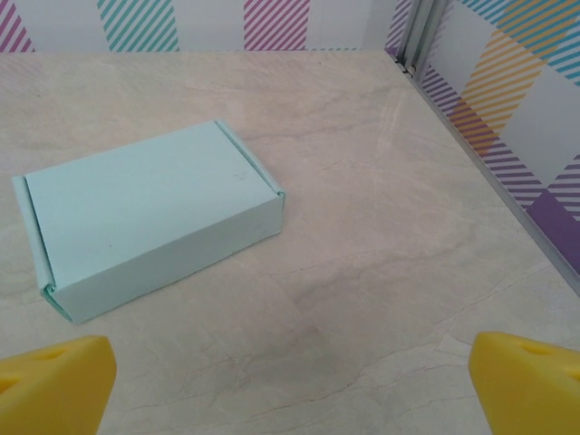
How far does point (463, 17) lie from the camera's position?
454 mm

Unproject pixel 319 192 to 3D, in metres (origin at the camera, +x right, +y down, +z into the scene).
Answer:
(0.029, -0.023, 0.310)

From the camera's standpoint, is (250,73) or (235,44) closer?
(250,73)

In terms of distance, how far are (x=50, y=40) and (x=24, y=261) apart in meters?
0.34

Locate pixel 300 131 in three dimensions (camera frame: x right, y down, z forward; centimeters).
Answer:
(1.5, -8.9, 36.5)

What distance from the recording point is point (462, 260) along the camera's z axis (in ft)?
0.90

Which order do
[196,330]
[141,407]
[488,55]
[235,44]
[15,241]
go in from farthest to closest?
1. [235,44]
2. [488,55]
3. [15,241]
4. [196,330]
5. [141,407]

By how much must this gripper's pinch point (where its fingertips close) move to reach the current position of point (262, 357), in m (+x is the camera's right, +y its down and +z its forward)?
(-0.016, 0.049, 0.121)

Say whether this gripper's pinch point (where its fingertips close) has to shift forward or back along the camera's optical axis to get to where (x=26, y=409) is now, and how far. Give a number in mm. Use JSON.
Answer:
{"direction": "back", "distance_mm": 28}

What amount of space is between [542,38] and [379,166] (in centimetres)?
21.5

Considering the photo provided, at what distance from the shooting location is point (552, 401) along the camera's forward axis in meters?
0.07

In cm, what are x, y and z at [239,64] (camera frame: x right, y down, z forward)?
(-5.8, -19.4, 44.7)

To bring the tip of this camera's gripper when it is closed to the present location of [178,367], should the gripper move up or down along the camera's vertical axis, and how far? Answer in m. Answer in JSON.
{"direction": "down", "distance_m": 0.052}

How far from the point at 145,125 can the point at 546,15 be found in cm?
41.2

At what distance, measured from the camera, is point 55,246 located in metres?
0.20

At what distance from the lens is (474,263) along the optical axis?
0.27 m

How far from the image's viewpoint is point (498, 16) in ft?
1.32

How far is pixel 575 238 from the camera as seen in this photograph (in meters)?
0.34

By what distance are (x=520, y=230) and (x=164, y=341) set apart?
0.960ft

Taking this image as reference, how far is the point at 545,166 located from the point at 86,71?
51.3 cm

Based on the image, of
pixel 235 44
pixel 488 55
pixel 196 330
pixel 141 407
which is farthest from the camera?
pixel 235 44

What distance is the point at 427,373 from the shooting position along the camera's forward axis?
0.22m

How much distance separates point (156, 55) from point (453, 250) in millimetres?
408

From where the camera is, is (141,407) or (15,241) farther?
(15,241)

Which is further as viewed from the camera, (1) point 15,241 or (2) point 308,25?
(2) point 308,25

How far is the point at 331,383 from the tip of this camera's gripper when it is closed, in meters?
0.13

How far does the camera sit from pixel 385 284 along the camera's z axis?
255mm
